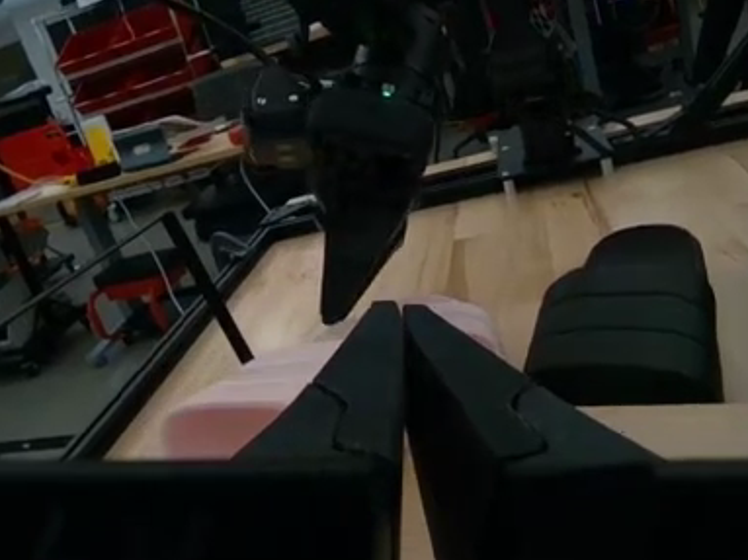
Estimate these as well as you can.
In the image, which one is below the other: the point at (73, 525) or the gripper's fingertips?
the point at (73, 525)

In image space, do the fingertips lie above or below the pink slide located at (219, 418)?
above

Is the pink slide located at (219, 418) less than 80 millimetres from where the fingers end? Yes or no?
no

